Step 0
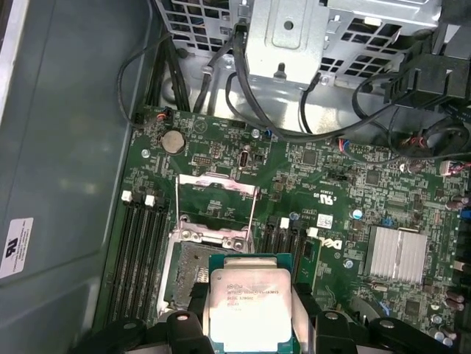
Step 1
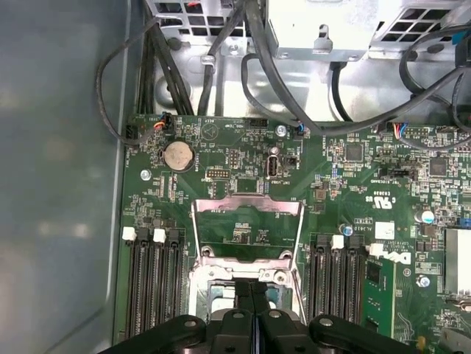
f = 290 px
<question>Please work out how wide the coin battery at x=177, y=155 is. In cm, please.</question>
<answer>2.2</answer>
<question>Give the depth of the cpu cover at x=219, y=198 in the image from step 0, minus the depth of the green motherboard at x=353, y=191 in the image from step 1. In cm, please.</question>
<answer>5.9</answer>
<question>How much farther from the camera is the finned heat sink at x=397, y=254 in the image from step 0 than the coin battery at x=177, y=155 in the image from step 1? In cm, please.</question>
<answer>4.2</answer>
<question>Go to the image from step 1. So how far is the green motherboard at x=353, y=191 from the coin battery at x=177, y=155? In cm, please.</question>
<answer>12.5</answer>
